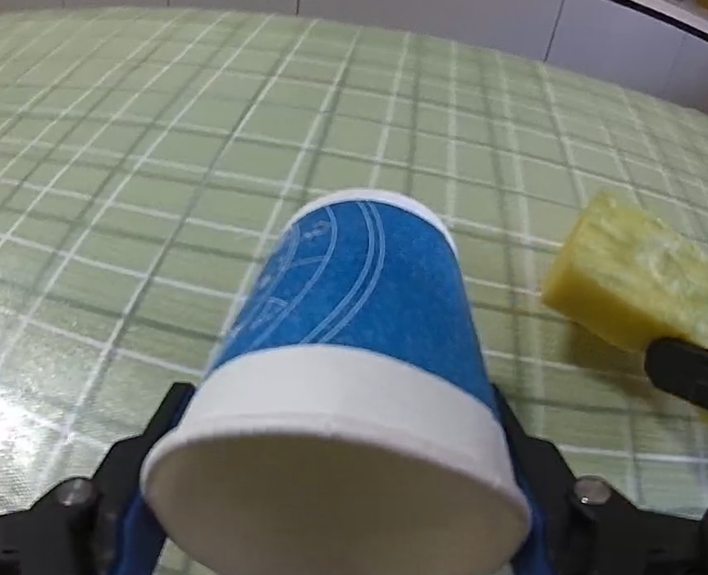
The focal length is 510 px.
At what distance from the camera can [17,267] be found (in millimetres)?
166

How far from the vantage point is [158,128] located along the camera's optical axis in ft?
0.77

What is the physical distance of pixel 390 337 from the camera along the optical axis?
3.06 inches

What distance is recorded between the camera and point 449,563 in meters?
0.08

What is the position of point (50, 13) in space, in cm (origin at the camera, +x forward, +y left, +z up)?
(34.9, 27.8, 25.1)

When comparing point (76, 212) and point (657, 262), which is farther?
point (76, 212)

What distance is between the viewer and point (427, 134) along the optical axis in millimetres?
258

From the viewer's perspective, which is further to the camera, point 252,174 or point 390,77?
point 390,77

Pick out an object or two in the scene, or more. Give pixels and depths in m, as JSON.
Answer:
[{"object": "sponge", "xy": [649, 280], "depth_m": 0.153}, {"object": "green checked table", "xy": [17, 165], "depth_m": 0.205}]

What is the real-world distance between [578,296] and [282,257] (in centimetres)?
10.3

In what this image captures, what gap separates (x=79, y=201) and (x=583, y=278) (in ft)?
0.66

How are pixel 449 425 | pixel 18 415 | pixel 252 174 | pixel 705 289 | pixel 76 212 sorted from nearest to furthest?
pixel 449 425 < pixel 18 415 < pixel 705 289 < pixel 76 212 < pixel 252 174

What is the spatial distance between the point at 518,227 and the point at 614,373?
0.08 meters

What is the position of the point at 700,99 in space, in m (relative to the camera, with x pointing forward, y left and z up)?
(1.278, -1.152, 0.598)

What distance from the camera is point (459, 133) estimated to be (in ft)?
0.86

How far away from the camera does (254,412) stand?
64 mm

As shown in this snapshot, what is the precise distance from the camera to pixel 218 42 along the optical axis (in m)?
0.31

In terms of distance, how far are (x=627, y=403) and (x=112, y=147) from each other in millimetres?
254
